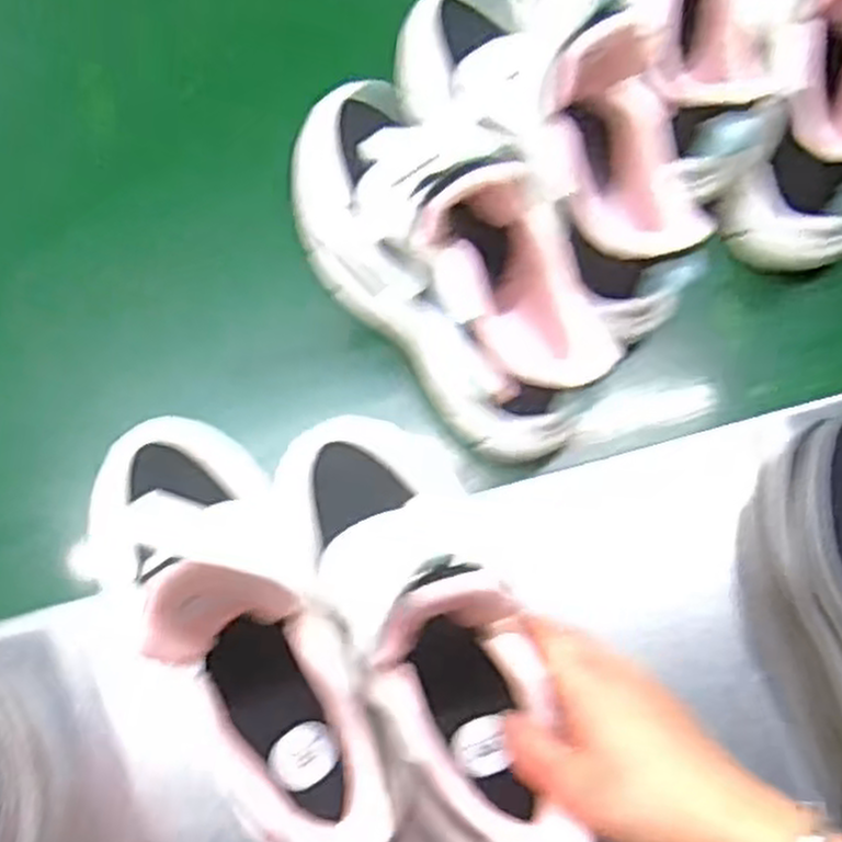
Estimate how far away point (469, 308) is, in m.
0.429
